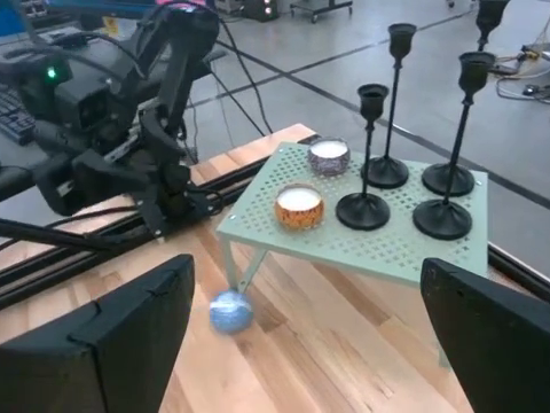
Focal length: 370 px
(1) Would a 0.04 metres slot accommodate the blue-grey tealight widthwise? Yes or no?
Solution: no
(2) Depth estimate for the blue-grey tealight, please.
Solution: In this image, the depth of the blue-grey tealight is roughly 0.527 metres.
